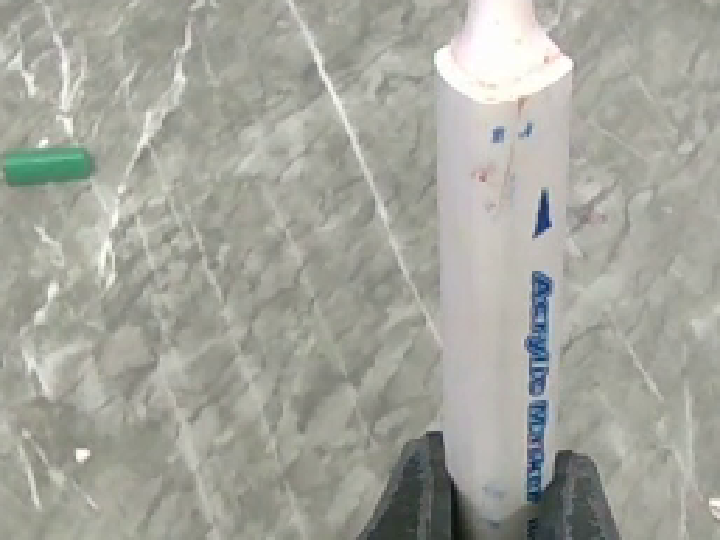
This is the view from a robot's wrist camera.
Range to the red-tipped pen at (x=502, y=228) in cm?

10.1

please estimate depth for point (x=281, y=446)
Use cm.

42.0

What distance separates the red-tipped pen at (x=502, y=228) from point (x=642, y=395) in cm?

36.1

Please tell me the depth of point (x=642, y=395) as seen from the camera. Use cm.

44.3

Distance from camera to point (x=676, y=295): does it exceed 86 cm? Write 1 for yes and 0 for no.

0

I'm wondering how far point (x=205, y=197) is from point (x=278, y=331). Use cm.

6.5

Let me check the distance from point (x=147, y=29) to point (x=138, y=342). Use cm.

14.3

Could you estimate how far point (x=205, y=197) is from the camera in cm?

46.2

